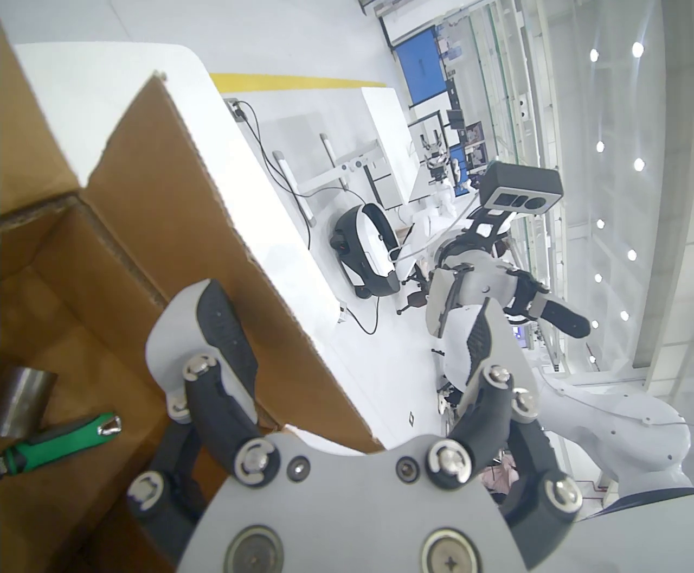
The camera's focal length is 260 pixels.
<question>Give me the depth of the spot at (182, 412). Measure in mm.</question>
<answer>about 78 millimetres</answer>
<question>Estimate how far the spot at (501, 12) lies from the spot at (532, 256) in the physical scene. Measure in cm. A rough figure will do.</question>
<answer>about 516 centimetres</answer>
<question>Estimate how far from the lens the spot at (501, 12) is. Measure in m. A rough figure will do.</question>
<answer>about 4.36 metres</answer>
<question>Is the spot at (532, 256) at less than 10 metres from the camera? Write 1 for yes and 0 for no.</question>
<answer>1</answer>
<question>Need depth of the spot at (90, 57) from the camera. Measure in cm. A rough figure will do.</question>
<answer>about 26 centimetres</answer>
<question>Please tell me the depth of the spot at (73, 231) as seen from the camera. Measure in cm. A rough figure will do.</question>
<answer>about 15 centimetres</answer>
